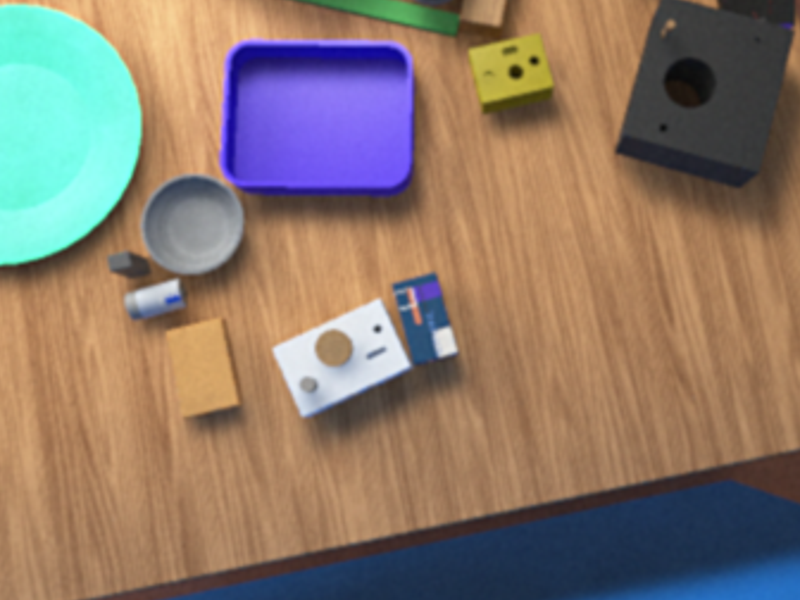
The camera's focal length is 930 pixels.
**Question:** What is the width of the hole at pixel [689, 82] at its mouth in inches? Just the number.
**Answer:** 1.9

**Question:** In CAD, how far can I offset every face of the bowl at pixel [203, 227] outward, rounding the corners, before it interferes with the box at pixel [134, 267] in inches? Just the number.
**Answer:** 0.3

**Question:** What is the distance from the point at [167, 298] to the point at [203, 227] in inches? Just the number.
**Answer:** 3.0

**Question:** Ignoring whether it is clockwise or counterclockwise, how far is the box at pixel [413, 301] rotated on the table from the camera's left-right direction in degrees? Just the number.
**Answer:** 75

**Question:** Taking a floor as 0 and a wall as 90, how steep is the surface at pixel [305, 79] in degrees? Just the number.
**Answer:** 0

